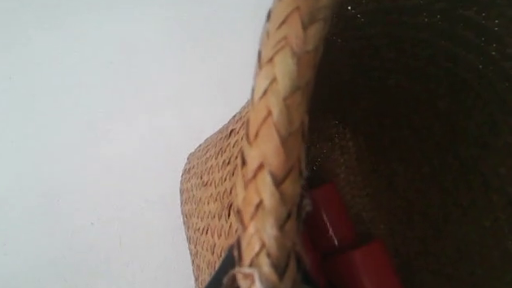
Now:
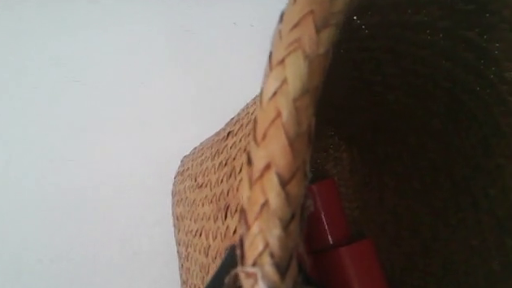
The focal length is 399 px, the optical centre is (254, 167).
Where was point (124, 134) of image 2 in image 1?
[162, 111]
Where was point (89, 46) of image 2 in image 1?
[126, 36]
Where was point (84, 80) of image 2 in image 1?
[122, 66]
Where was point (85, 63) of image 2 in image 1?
[123, 50]
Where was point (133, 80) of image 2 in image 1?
[167, 64]
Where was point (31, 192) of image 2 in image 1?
[80, 163]
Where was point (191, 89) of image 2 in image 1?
[221, 70]
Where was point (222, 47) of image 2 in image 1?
[249, 32]
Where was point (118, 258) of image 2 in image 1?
[161, 220]
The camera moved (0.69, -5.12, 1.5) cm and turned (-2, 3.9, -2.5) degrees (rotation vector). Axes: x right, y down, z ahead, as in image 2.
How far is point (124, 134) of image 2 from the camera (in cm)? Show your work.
Match in image 1: (162, 111)
Lens distortion: small
Without the rotation = (162, 111) rotated by (2, -3.9, 2.5) degrees = (135, 91)
Shift in y = 91 - 134 = -43 px
Pixels from centre = 91 - 167 = -76 px
Depth = (focal length * move down - pixels from centre * move ahead) / shift = (399 * (-5.12) - (-76) * 1.5) / (-43) = (-2042.88 - (-114)) / (-43) = -1928.88 / (-43) = 44.9 cm
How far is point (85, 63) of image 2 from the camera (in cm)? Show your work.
Match in image 1: (123, 50)
Lens distortion: small
Without the rotation = (123, 50) rotated by (2, -3.9, 2.5) degrees = (96, 25)
Shift in y = 25 - 63 = -38 px
Pixels from centre = 25 - 167 = -142 px
Depth = (focal length * move down - pixels from centre * move ahead) / shift = (399 * (-5.12) - (-142) * 1.5) / (-38) = (-2042.88 - (-213)) / (-38) = -1829.88 / (-38) = 48.2 cm
